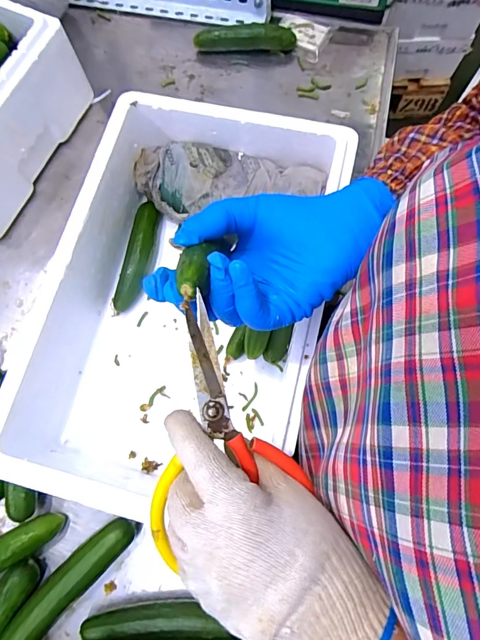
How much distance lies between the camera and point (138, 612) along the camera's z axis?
38.8 cm

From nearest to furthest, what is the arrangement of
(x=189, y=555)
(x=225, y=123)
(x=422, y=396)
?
(x=422, y=396) < (x=189, y=555) < (x=225, y=123)

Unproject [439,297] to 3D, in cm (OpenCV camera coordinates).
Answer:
(9.6, -1.1, 18.7)

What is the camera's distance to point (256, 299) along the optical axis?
0.248 m

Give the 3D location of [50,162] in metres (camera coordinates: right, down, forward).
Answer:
(-0.270, -0.225, 0.556)

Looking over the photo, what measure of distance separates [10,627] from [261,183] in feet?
1.735

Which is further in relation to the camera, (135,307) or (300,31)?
(300,31)

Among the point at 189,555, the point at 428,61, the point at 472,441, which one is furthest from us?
the point at 428,61

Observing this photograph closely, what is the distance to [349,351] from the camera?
9.96 inches

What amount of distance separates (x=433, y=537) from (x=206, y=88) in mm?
615

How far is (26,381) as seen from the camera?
37.5 centimetres

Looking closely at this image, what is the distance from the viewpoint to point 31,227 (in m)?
0.534

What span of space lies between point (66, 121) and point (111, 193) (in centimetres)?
21.2

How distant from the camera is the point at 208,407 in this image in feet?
0.799

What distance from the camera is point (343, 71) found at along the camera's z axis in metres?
0.569

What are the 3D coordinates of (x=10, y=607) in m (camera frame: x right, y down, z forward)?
(-0.230, 0.288, 0.391)

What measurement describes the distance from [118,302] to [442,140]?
0.362m

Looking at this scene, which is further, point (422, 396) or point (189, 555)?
point (189, 555)

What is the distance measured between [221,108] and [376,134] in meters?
0.251

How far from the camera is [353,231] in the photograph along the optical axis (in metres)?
0.264

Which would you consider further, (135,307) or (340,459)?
(135,307)

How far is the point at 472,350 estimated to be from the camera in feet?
0.569

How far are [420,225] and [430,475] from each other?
0.123 meters
